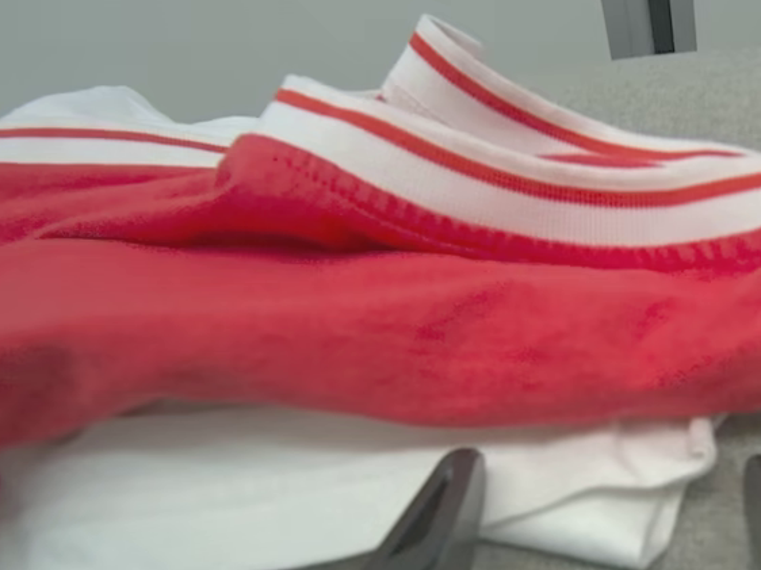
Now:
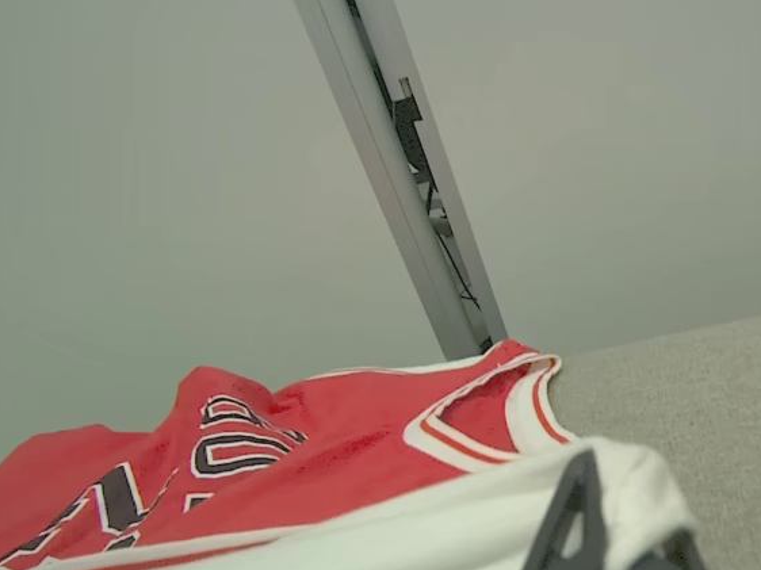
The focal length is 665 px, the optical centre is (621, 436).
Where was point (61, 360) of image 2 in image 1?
[158, 14]
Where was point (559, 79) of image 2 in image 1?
out of view
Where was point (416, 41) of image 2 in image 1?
out of view
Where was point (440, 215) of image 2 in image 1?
out of view
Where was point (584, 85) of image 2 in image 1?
out of view
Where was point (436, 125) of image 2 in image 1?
out of view
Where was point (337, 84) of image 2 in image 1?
out of view
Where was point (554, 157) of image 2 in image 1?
out of view
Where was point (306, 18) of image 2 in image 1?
out of view
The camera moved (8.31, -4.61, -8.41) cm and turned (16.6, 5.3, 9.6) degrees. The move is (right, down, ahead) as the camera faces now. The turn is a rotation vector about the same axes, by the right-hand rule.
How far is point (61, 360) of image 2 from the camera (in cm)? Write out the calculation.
In image 1: (158, 14)
Lens distortion: too large to triangulate
Depth by eye ≈ 68.3 cm
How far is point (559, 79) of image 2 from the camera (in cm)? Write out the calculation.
In image 1: out of view, so can't triangulate
Depth by eye ≈ 55.9 cm
